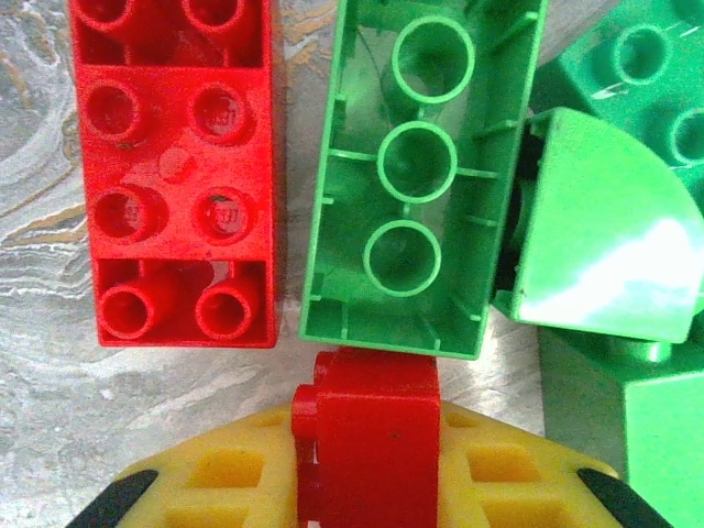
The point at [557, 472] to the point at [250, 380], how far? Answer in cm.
Approximately 6.4cm.

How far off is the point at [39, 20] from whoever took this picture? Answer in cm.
Approximately 8.4cm.

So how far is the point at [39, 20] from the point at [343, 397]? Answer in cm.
Approximately 9.3cm.

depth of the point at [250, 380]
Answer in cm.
Approximately 9.8cm.

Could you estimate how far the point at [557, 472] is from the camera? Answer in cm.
Approximately 6.1cm.

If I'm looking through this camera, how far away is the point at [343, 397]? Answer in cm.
Approximately 6.6cm.

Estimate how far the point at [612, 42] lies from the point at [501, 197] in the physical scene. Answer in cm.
Approximately 3.0cm.

